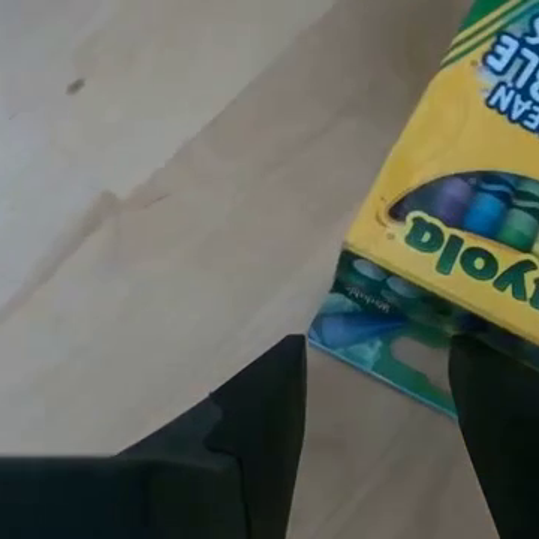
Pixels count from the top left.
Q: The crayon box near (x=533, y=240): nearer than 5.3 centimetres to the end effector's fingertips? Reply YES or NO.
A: YES
